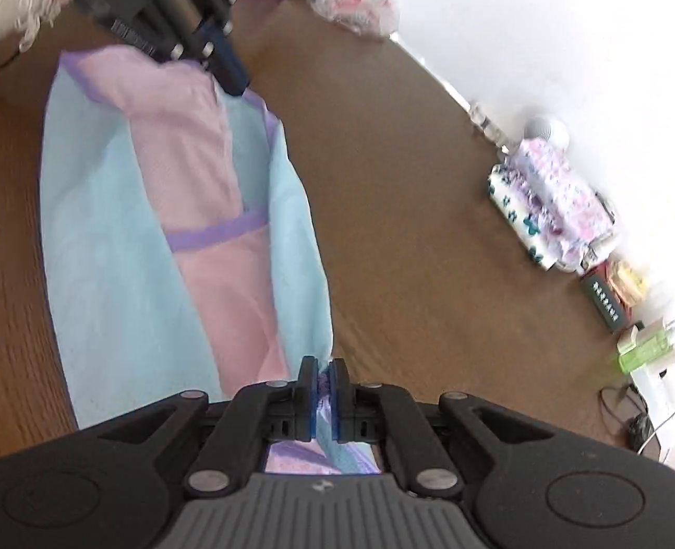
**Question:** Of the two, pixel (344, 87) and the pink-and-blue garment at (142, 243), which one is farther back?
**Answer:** Pixel (344, 87)

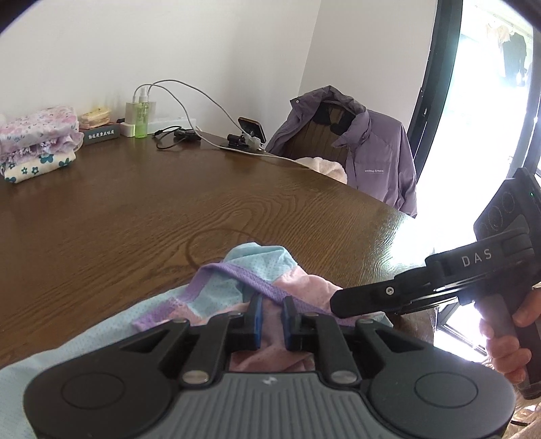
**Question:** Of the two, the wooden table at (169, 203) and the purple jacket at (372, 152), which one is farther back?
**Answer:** The purple jacket

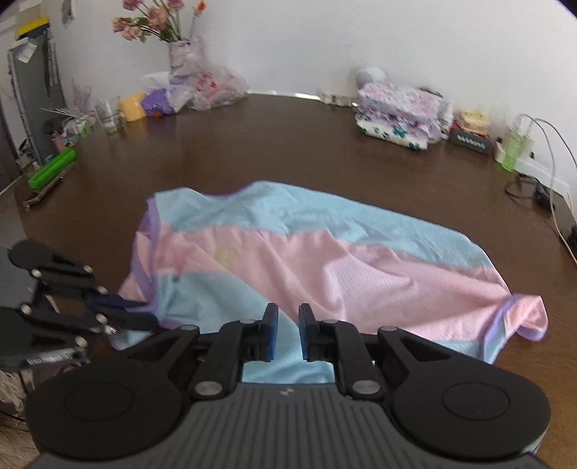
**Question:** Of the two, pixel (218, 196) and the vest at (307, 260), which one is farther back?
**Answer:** Pixel (218, 196)

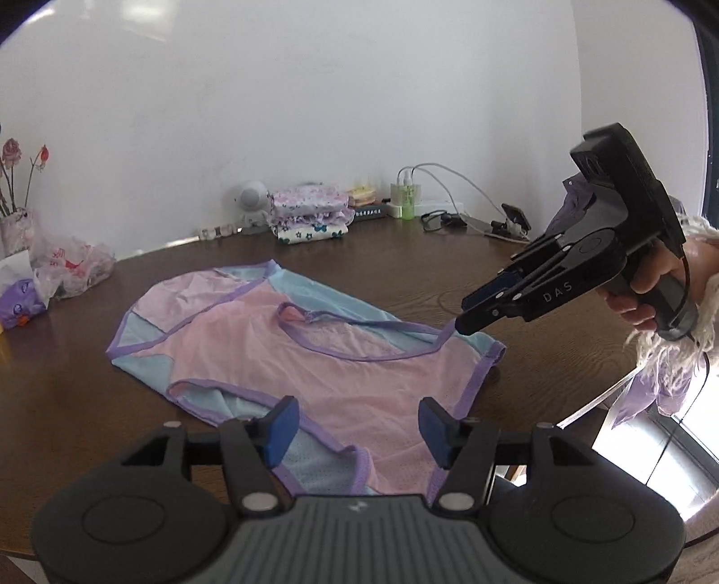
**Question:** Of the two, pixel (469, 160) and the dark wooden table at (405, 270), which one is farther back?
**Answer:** Pixel (469, 160)

